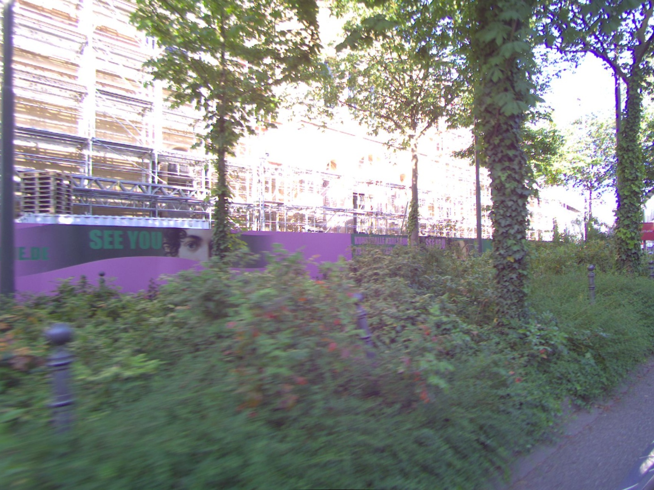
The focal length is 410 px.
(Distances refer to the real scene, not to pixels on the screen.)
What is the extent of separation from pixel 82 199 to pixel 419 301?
686 inches

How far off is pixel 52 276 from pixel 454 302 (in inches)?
281

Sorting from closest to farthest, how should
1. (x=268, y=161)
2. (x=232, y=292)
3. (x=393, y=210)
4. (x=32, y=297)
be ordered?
(x=232, y=292), (x=32, y=297), (x=268, y=161), (x=393, y=210)

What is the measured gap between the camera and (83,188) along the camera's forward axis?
51.6 feet

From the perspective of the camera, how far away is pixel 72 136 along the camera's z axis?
16180mm

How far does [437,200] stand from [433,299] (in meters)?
30.7

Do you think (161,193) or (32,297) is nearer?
(32,297)

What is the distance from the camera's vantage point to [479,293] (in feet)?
20.3

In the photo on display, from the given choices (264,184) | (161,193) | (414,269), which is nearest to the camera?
(414,269)

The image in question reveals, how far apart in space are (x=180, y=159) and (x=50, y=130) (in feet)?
19.0

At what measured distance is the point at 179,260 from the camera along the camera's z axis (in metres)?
9.01

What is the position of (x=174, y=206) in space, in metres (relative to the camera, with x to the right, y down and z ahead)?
(-8.25, -2.03, 22.32)

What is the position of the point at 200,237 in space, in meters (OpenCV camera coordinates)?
(-2.88, -0.16, 9.40)

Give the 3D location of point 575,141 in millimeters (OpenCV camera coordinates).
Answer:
(12736, -5117, 20330)

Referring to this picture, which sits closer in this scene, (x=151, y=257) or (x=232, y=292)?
(x=232, y=292)

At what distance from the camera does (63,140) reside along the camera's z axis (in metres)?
16.9

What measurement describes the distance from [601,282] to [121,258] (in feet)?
29.9

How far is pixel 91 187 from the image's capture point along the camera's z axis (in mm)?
16976

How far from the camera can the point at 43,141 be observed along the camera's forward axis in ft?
55.4

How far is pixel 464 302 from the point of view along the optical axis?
6.25 metres

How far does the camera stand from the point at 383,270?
6910mm

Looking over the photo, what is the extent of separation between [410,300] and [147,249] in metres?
5.60

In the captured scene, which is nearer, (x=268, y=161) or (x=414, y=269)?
(x=414, y=269)
